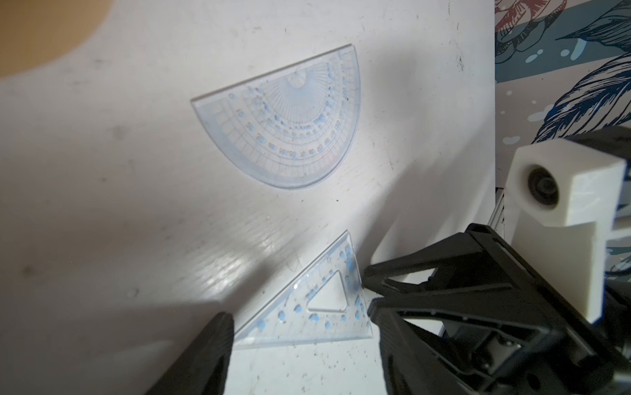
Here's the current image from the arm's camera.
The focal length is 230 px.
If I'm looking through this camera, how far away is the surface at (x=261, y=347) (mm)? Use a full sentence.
From the look of it, the surface at (x=261, y=347) is 113 mm from the camera.

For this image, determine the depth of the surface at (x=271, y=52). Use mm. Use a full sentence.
The photo places the surface at (x=271, y=52) at a depth of 103 mm.

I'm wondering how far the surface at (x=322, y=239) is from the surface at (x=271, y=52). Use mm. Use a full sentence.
The Euclidean distance from the surface at (x=271, y=52) to the surface at (x=322, y=239) measures 94 mm.

